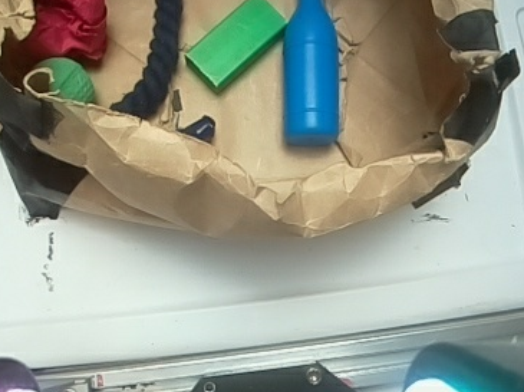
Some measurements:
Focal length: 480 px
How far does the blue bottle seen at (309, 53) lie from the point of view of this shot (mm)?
~273 mm
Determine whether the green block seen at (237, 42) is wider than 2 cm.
Yes
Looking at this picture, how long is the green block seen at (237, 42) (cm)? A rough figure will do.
~6 cm
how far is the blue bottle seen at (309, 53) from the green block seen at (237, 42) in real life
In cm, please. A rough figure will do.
~4 cm
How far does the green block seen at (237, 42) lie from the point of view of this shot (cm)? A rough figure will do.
~29 cm
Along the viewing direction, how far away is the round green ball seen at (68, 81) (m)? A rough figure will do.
~0.26 m
